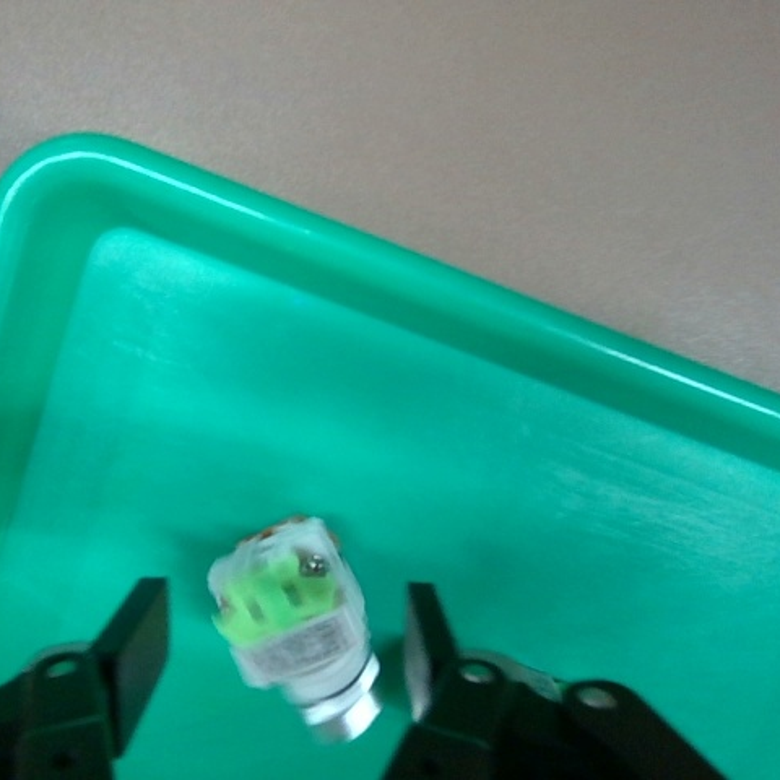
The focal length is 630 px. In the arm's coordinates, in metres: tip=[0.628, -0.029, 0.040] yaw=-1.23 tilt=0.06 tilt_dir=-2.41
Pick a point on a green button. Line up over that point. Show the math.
Green button: at (294, 621)
Going straight down, the gripper lands at: (287, 610)
Gap right in the picture ~ 0.002 m
Gap up in the picture ~ -0.003 m
Picture right, in the arm's axes = (cos(yaw), sin(yaw)) = (cos(-1.23), sin(-1.23)) = (0.334, -0.942)
Picture up, in the arm's axes = (-sin(yaw), cos(yaw)) = (0.942, 0.334)
Move = gap right * picture right + gap up * picture up = 0.002 * (0.334, -0.942) + (-0.003) * (0.942, 0.334) = (-0.002, -0.003) m
Target = tip + move = (0.628, -0.029) + (-0.002, -0.003) = (0.626, -0.032) m
Distance to move = sqrt((-0.002)**2 + (-0.003)**2) = 0.004 m
Lined up before moving (within 0.02 m)? 0.004 < 0.02, so yes
